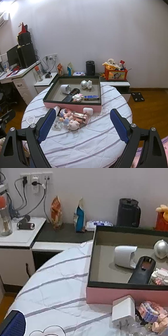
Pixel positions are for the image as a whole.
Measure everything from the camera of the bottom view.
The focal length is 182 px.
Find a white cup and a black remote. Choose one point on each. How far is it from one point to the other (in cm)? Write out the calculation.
White cup: at (124, 256), depth ≈ 42.5 cm
Black remote: at (141, 270), depth ≈ 41.7 cm
Difference across the image ≈ 5.1 cm
Depth difference = 42.5 - 41.7 = 0.8 cm
Straight-line distance = √(difference across the image² + depth difference²) = √(5.1² + 0.8²) = 5.2 cm
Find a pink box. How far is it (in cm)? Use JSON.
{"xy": [150, 296], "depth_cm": 33.6}
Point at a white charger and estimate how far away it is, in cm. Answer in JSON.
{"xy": [122, 311], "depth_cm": 30.9}
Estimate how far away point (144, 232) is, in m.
0.512
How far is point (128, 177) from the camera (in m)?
1.144
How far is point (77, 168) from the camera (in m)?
1.115
